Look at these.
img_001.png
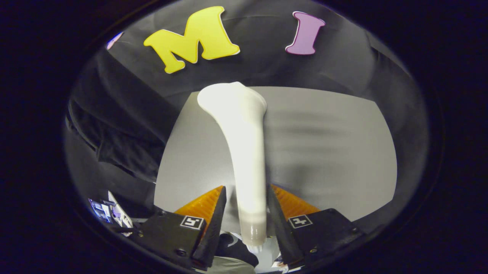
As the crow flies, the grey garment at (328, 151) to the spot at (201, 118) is 9 in.
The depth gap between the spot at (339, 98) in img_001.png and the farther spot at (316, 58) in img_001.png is 8 in.
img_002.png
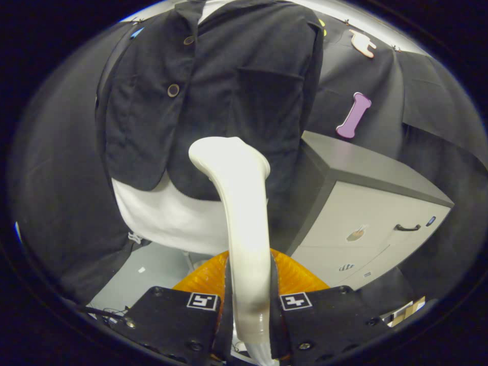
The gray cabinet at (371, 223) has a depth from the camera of 8 in.
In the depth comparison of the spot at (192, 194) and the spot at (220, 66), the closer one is the spot at (220, 66).
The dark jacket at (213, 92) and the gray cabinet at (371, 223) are 14 in apart.
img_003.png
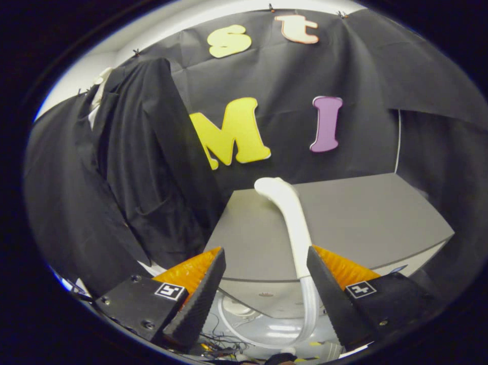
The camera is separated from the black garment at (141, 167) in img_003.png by 11 in.
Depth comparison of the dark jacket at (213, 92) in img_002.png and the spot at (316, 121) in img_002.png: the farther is the spot at (316, 121) in img_002.png.
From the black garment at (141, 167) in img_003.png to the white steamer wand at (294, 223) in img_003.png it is 12 in.
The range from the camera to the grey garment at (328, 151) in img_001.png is 6 in.
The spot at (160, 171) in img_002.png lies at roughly 9 in from the camera.
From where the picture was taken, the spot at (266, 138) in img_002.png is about 9 in away.
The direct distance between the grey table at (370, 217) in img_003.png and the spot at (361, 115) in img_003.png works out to 24 in.
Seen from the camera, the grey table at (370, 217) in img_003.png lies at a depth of 9 in.
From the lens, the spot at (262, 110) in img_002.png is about 9 in away.
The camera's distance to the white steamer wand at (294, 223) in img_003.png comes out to 10 in.
